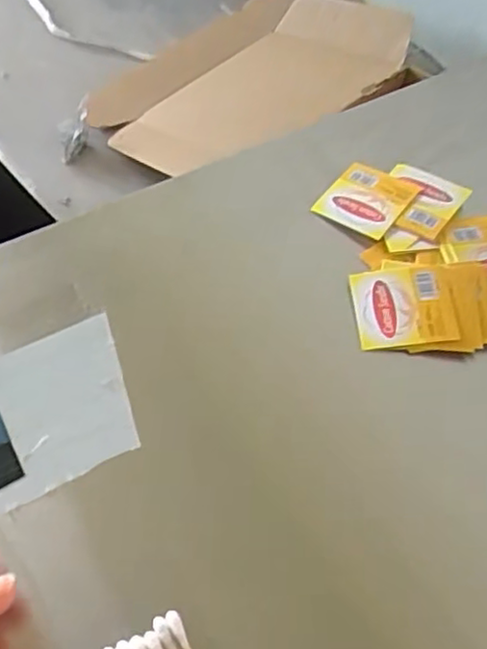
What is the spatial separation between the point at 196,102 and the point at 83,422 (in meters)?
0.924

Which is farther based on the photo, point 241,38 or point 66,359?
point 241,38

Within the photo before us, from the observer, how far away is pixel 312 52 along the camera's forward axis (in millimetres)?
1127

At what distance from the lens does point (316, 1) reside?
1128 millimetres

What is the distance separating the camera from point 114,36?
3.686 ft

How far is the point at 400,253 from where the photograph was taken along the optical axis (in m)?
0.333

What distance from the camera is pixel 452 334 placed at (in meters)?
0.309

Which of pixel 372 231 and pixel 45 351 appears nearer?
pixel 45 351

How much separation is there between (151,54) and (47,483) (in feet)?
3.248

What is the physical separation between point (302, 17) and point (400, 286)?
3.103 feet

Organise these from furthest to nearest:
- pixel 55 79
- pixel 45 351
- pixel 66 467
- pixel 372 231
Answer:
pixel 55 79
pixel 372 231
pixel 45 351
pixel 66 467

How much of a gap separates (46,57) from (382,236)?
0.924 m

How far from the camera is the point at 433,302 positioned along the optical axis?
1.033 feet

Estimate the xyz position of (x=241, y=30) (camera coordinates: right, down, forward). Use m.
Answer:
(-0.005, -0.494, 1.169)

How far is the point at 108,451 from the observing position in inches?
10.87

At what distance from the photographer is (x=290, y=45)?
1148 mm

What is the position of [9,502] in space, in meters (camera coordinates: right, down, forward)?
(-0.092, 0.070, 0.261)

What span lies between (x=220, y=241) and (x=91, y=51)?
2.630 feet

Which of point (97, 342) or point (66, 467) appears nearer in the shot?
point (66, 467)

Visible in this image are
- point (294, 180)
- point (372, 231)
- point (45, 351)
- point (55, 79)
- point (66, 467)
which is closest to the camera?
point (66, 467)

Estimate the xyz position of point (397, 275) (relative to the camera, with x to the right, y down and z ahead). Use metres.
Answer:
(0.072, -0.023, 0.325)

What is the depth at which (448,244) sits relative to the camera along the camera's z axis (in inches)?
13.31

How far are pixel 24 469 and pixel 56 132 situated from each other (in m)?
0.835
